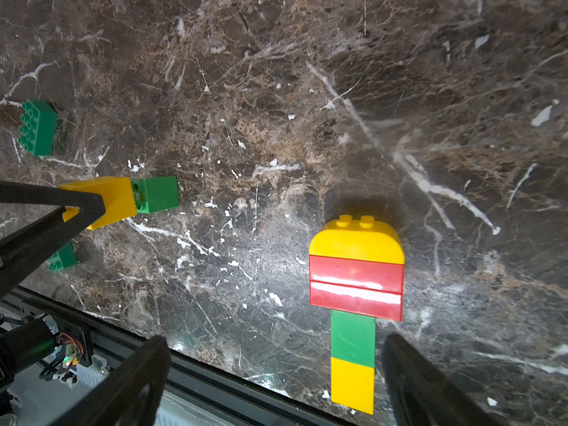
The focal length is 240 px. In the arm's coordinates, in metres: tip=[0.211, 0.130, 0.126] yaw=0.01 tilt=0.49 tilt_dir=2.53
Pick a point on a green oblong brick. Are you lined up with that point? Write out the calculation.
Green oblong brick: at (37, 127)
Going straight down, the gripper lands at: (326, 264)
Gap right in the picture: about -0.390 m
Gap up in the picture: about 0.111 m
Picture right, in the arm's axes = (cos(yaw), sin(yaw)) = (cos(0.01), sin(0.01)) = (1.000, 0.010)
Picture up, in the arm's axes = (-sin(yaw), cos(yaw)) = (-0.010, 1.000)
Move = gap right * picture right + gap up * picture up = -0.390 * (1.000, 0.010) + 0.111 * (-0.010, 1.000) = (-0.391, 0.107) m
New position = tip + move = (0.211, 0.130) + (-0.391, 0.107) = (-0.180, 0.237) m
Distance to move = sqrt((-0.391)^2 + 0.107^2) = 0.405 m
Lined up (within 0.02 m)? 0.405 >= 0.02, so no
